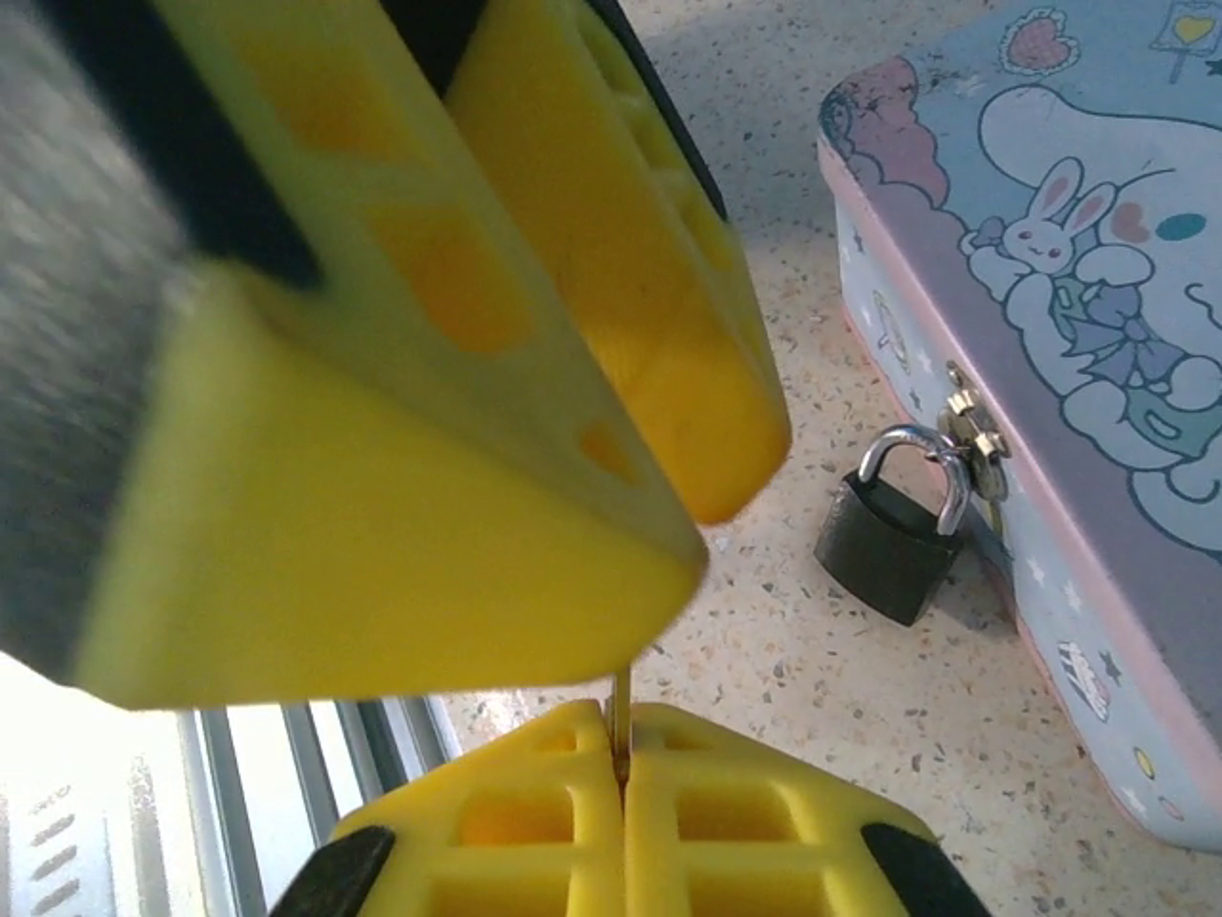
<question>Across, is the small dark padlock at column 884, row 545 bigger than 2in? (Y/N)</question>
<answer>N.</answer>
<question>Depth estimate for the small dark padlock at column 884, row 545, please.</question>
<answer>7.1in.</answer>
